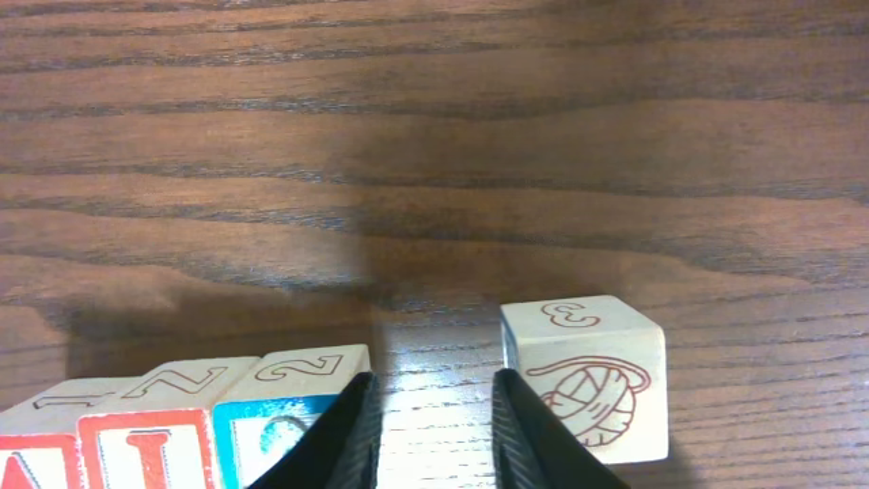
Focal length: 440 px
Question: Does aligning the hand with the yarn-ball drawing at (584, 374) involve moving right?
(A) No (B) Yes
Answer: (B)

